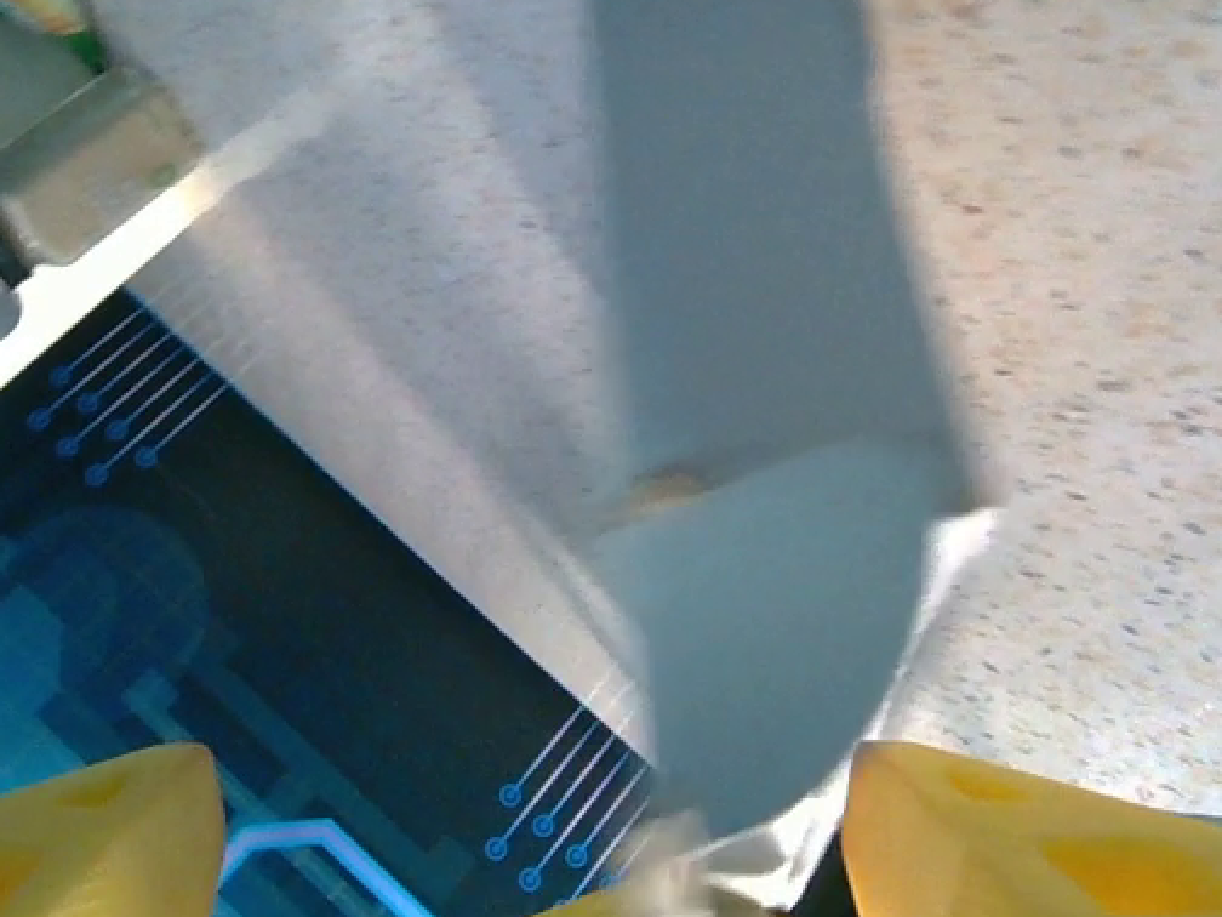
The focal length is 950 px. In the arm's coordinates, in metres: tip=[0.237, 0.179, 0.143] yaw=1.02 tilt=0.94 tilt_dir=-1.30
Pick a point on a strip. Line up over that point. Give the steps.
Strip: pixel (757, 285)
Spot straight below the gripper: (1142, 77)
Error right in the picture ≈ -0.046 m
Error up in the picture ≈ -0.090 m
Picture right, in the arm's axes = (cos(yaw), sin(yaw)) = (cos(1.02), sin(1.02)) = (0.523, 0.852)
Picture up, in the arm's axes = (-sin(yaw), cos(yaw)) = (-0.852, 0.523)
Move = error right × picture right + error up × picture up = -0.046 × (0.523, 0.852) + (-0.090) × (-0.852, 0.523) = (0.053, -0.086) m
Goal = tip + move = (0.237, 0.179) + (0.053, -0.086) = (0.290, 0.093) m
Length of the move = √(0.053² + (-0.086)²) = 0.101 m
Lined up before moving (within 0.02 m)? 0.101 ≥ 0.02, so no
